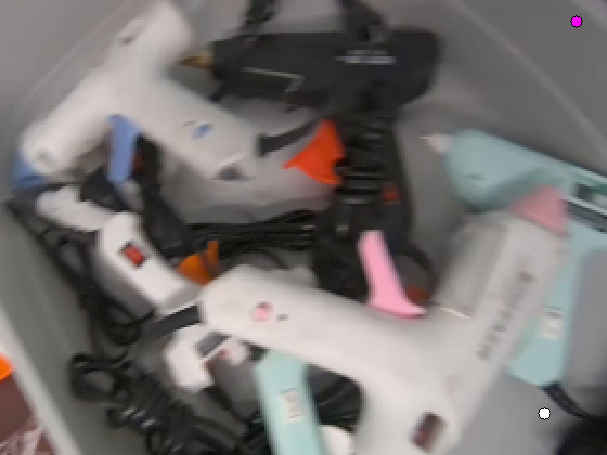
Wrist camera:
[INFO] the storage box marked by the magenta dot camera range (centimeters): 28
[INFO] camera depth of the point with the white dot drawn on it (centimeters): 31
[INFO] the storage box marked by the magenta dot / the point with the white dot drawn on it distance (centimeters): 20
